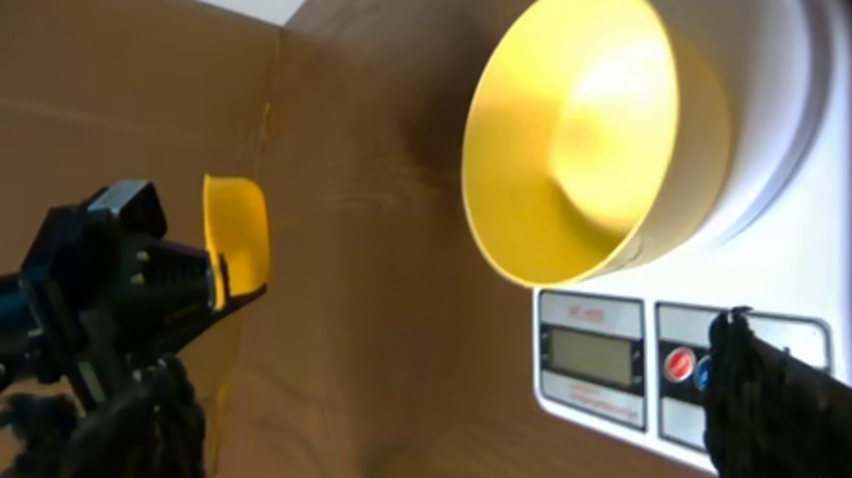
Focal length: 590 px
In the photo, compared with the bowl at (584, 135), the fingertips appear lower.
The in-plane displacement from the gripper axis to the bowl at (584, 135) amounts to 7 cm right and 2 cm down.
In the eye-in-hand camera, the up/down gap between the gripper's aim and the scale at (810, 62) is 3 cm up.
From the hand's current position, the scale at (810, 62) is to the right.
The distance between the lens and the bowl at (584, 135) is 27 cm.
